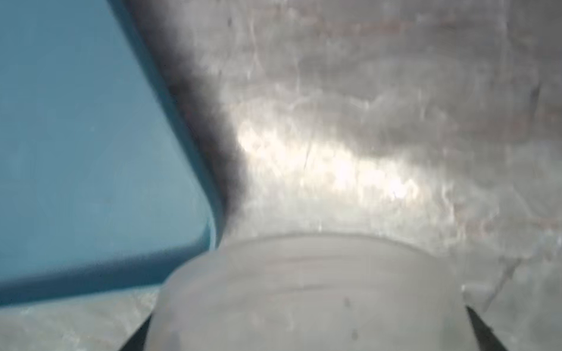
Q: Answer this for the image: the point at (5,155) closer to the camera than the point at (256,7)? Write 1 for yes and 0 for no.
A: 0
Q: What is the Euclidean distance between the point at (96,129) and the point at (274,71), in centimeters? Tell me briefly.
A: About 8.1 cm.
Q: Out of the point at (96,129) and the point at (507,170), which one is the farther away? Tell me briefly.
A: The point at (96,129) sits farther back.
